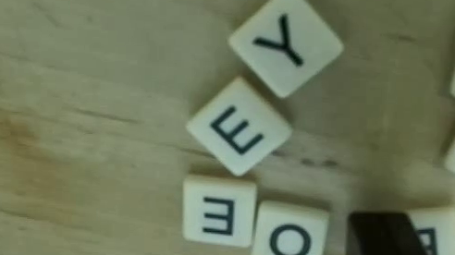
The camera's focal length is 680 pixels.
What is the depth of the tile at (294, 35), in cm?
15.2
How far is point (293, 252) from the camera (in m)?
0.18
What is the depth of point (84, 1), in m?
0.15
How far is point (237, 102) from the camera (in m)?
0.16
